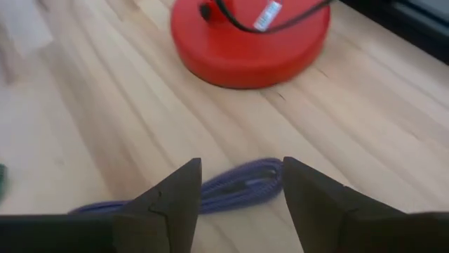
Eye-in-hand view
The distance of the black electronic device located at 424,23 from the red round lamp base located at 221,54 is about 16.9 centimetres.
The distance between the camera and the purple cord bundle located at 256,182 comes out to 15.6 centimetres.
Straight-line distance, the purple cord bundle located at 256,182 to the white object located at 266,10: 14.4 centimetres.
